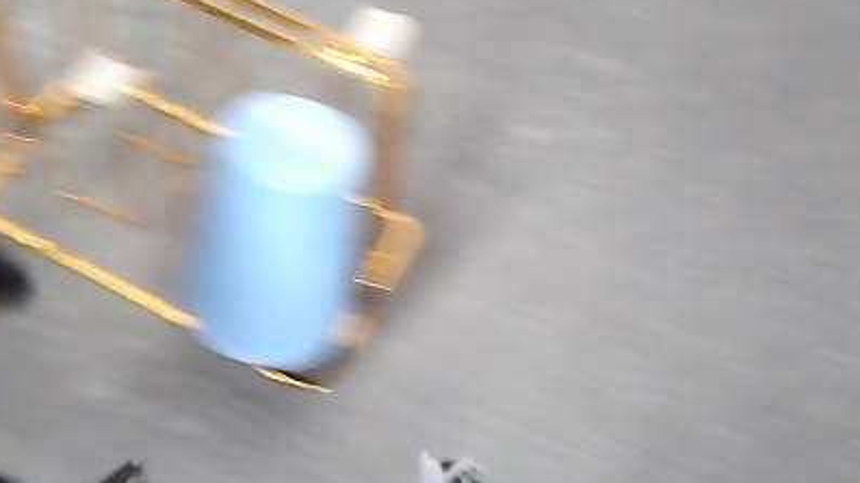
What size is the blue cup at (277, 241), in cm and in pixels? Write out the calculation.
True size ~ 12.3 cm
Opposite edges: (260, 362), (298, 99)
Size in the image = sqrt((298 - 260)**2 + (362 - 99)**2) = 266 px
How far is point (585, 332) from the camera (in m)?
0.527
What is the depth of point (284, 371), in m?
0.500
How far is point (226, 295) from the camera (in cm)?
43.1
